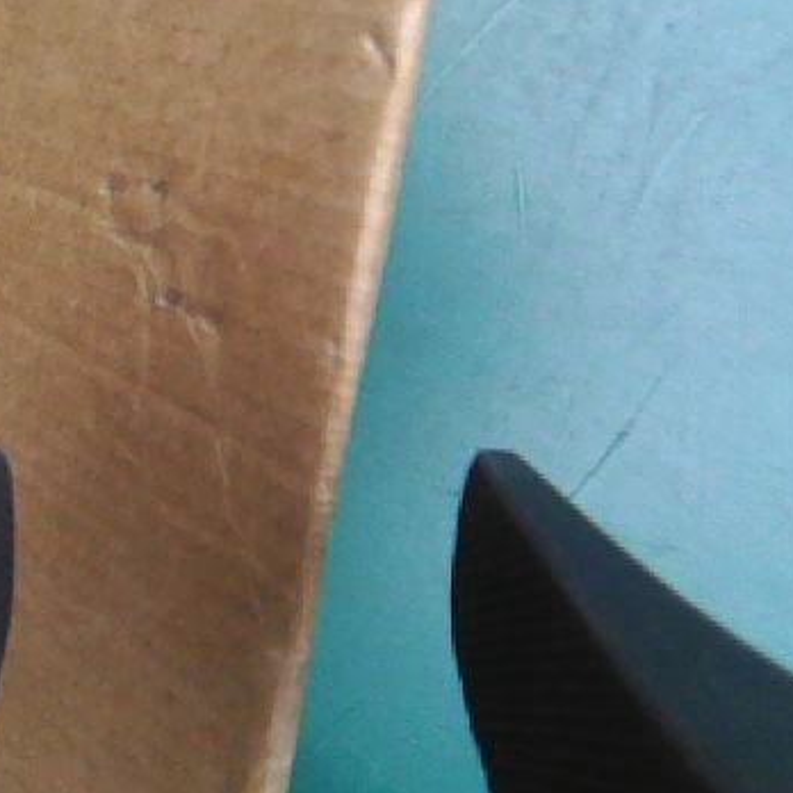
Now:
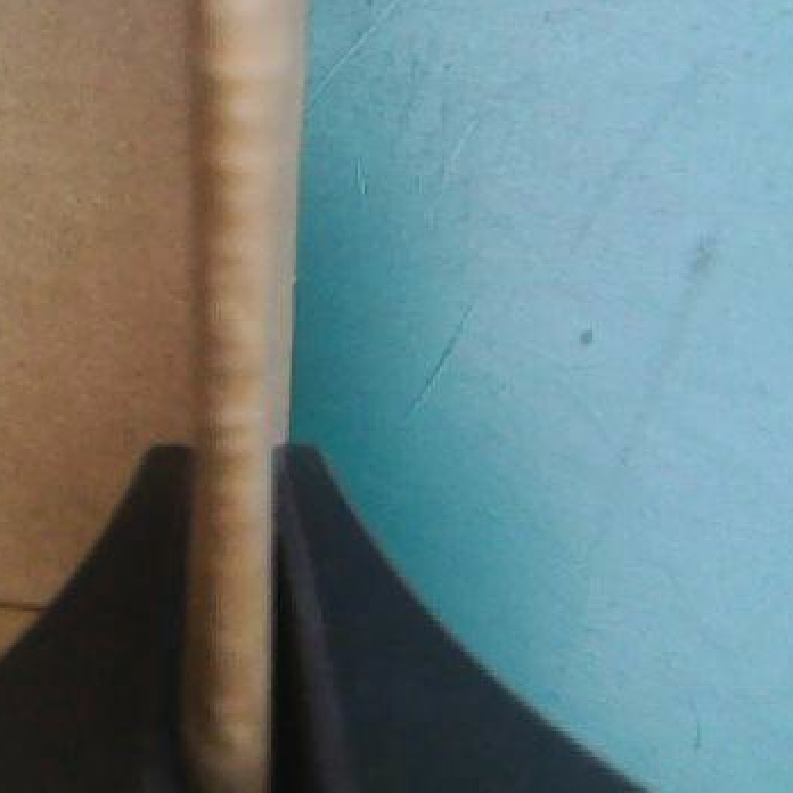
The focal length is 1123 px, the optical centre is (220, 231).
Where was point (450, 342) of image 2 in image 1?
[626, 424]
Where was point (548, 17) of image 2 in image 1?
out of view
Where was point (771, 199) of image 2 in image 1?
out of view
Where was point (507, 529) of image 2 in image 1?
hidden
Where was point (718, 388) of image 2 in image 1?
out of view
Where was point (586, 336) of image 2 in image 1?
out of view
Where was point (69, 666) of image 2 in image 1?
on the gripper
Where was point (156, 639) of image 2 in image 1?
on the gripper
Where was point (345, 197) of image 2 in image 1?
[496, 209]
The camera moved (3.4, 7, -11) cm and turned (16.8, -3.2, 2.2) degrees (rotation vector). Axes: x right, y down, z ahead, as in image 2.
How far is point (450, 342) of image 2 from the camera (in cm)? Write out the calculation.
In image 1: (626, 424)
Lens distortion: small
Corrected for the turn = (626, 424) rotated by (-16.8, 3.2, -2.2) degrees = (759, 782)
Disparity in y = 782 − 342 = 440 px
Pixels from centre = 782 − 231 = 551 px
Depth = (focal length × move down − pixels from centre × move ahead) ÷ disparity = (1123 × 7 − 551 × (-11)) ÷ 440 = (7861 − (-6061)) ÷ 440 = 13922 ÷ 440 = 31.6 cm
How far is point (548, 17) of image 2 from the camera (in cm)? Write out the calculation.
In image 1: out of view, so can't triangulate
Depth ≈ 33.1 cm
